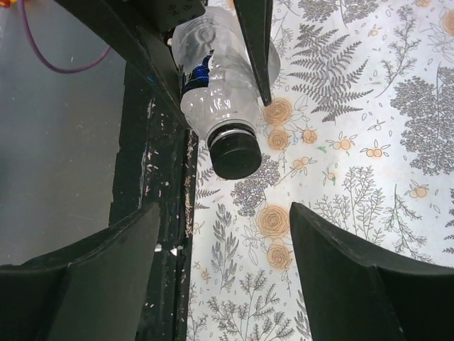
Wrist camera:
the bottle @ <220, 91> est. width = 5.1 centimetres.
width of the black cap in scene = 2.9 centimetres.
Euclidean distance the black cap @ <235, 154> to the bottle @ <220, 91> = 4.3 centimetres.
